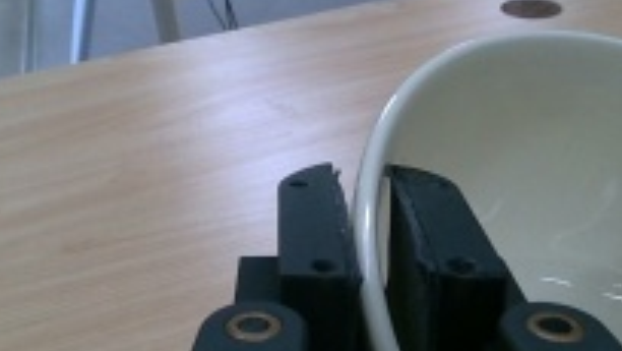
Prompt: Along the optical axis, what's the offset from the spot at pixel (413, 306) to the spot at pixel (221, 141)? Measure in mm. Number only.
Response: 329

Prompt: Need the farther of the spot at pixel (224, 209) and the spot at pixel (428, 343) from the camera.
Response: spot at pixel (224, 209)

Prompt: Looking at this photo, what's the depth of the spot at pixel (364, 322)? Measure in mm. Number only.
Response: 82

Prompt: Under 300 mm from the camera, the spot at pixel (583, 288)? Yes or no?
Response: Yes

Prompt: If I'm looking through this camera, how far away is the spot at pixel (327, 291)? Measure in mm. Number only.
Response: 78

